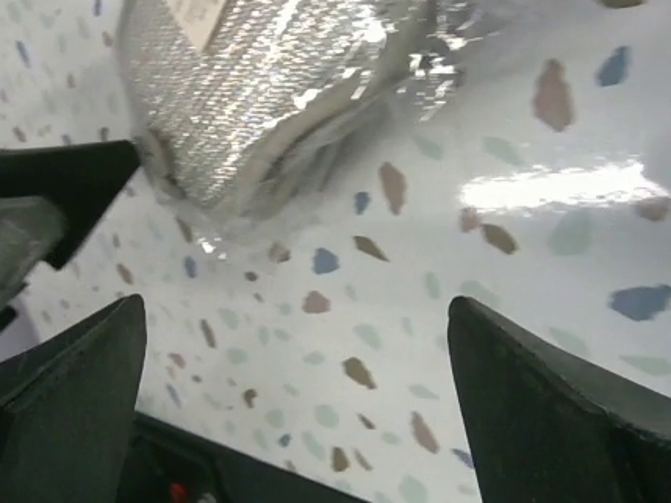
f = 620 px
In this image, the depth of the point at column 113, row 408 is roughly 12.0 centimeters.
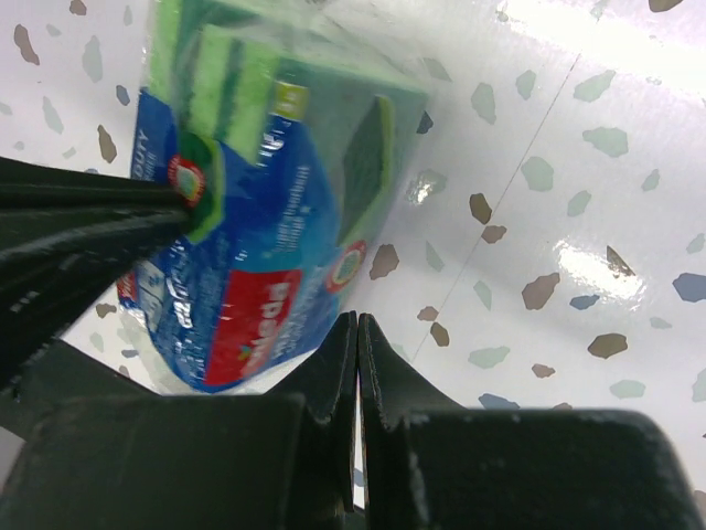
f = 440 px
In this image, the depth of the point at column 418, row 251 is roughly 20.3 centimeters.
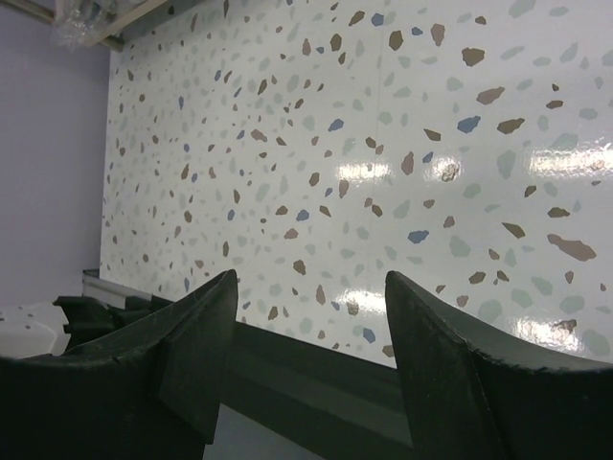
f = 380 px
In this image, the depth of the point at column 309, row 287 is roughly 41.0 centimeters.
